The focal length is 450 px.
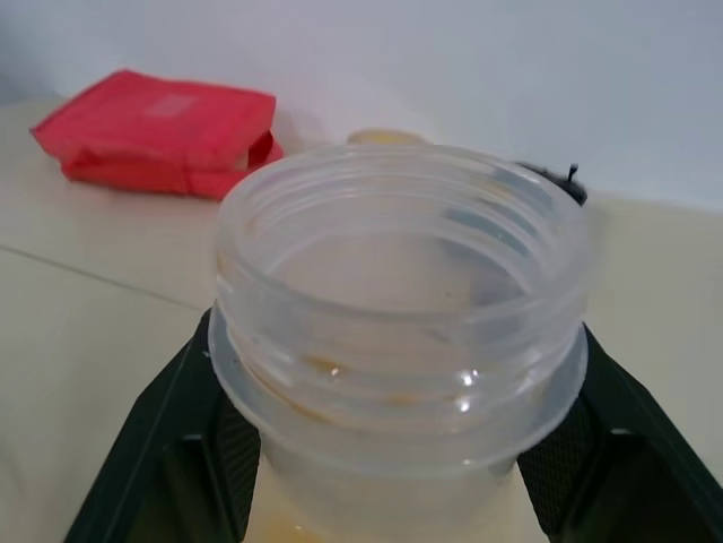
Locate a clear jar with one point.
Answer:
(400, 327)

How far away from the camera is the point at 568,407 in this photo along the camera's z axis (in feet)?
0.21

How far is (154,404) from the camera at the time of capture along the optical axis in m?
0.06

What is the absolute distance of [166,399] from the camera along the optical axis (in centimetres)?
6.2

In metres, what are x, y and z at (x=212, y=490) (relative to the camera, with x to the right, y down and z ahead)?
(-0.020, 0.030, 0.061)

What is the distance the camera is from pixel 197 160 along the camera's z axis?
0.49 meters

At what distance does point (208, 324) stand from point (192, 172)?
0.47m

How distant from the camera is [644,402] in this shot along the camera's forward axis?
0.06 m

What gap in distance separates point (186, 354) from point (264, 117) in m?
0.55

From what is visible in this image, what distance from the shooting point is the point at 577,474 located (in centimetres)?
6.4

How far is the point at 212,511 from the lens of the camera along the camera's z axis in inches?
2.45

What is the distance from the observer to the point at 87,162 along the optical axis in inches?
19.64

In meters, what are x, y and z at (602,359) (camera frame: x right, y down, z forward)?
(0.039, 0.014, 0.070)
